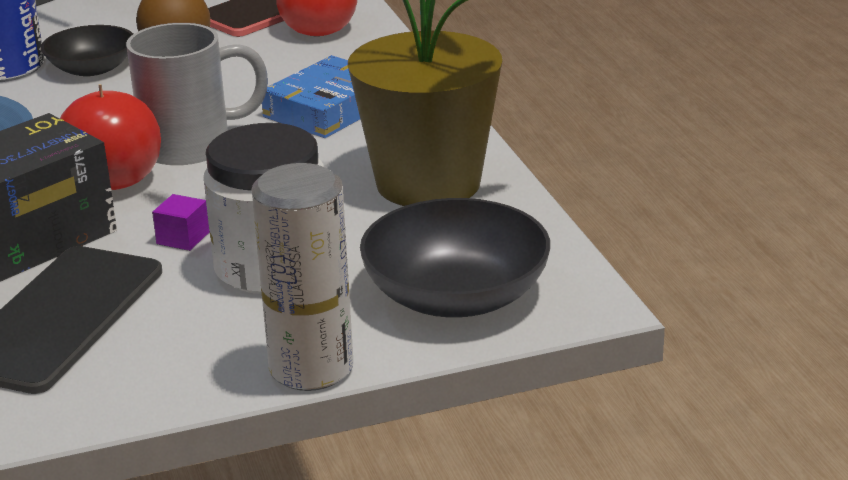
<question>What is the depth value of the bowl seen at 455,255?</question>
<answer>I'd estimate 105.3 cm.</answer>
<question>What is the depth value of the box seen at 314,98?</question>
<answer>I'd estimate 123.9 cm.</answer>
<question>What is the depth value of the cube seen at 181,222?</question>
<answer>I'd estimate 107.0 cm.</answer>
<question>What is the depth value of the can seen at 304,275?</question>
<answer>I'd estimate 88.4 cm.</answer>
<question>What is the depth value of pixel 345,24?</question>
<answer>I'd estimate 140.7 cm.</answer>
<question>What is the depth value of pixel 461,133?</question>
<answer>I'd estimate 109.1 cm.</answer>
